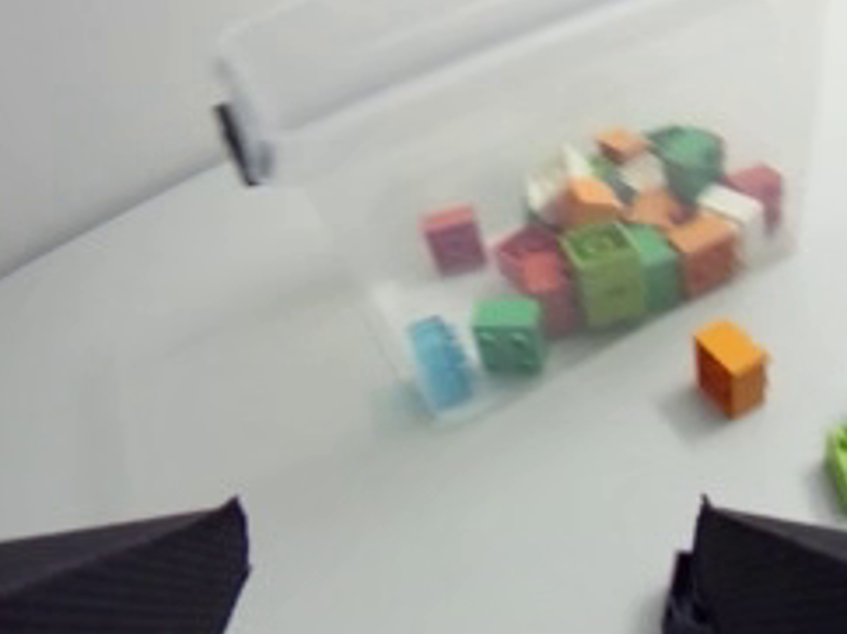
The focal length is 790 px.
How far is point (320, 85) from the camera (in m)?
0.414
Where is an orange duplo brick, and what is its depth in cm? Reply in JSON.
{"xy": [729, 359], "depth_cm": 33.3}
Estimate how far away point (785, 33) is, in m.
0.322
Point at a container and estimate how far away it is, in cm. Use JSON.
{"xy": [526, 103], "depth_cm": 29.0}
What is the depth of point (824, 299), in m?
0.387
